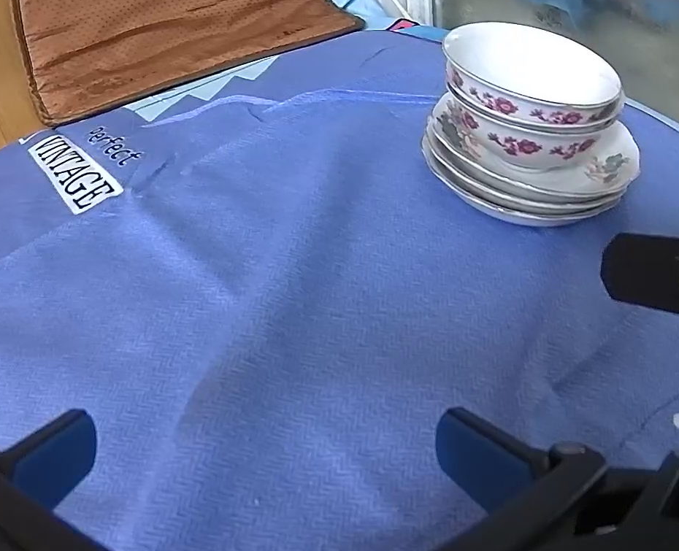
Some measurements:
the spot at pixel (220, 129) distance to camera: 36.7 cm
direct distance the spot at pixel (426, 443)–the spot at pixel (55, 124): 45.0 cm
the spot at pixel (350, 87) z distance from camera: 40.3 cm
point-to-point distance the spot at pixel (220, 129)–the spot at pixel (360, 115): 9.8 cm
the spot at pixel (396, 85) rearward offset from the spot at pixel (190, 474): 22.5 cm
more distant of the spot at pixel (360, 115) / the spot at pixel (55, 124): the spot at pixel (55, 124)
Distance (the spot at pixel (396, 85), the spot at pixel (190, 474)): 32.9 cm
